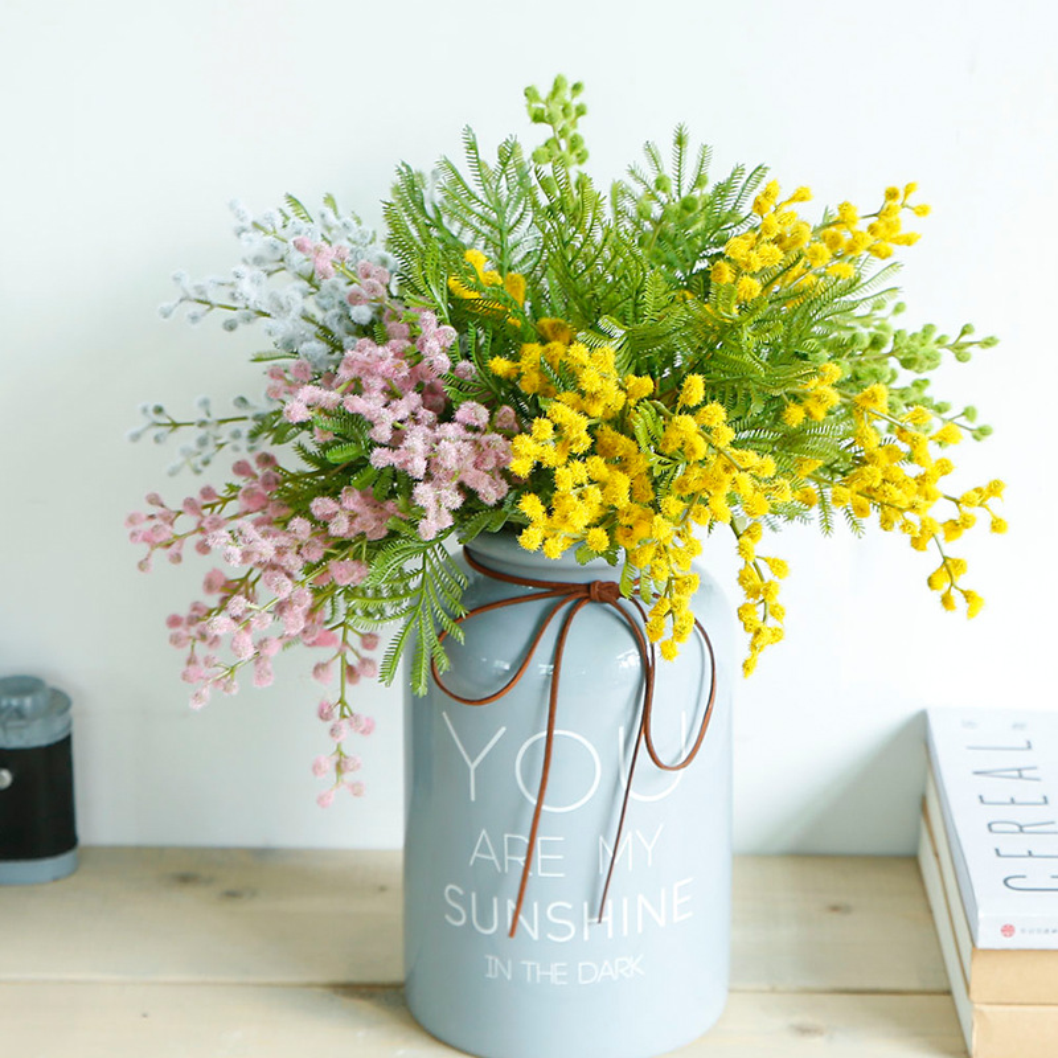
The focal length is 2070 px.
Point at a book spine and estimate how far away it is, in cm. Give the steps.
Location: (954, 841)
Edges: (927, 725), (977, 944)
Size in pixels = √((977 - 927)² + (944 - 725)²) = 225 px
Actual size ≈ 10.7 cm
Distance = focal length · actual size / size in pixels = 2070 · 10.7 / 225 = 98.4 cm
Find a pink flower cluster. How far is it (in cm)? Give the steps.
Location: (266, 585)
Edges: (208, 487), (361, 788)
Size in pixels = √((361 - 208)² + (788 - 487)²) = 338 px
Actual size ≈ 14.6 cm
Distance = focal length · actual size / size in pixels = 2070 · 14.6 / 338 = 89.4 cm
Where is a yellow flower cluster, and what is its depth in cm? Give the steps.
Location: (640, 482)
Edges: (519, 357), (780, 638)
Size in pixels = √((780 - 519)² + (638 - 357)²) = 384 px
Actual size ≈ 15.0 cm
Distance = focal length · actual size / size in pixels = 2070 · 15.0 / 384 = 80.9 cm
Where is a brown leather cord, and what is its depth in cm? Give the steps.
Location: (647, 657)
Edges: (560, 581), (602, 917)
Size in pixels = √((602 - 560)² + (917 - 581)²) = 339 px
Actual size ≈ 14.7 cm
Distance = focal length · actual size / size in pixels = 2070 · 14.7 / 339 = 89.8 cm
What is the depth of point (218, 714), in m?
1.126
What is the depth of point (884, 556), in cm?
107.9
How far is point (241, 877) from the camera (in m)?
1.112
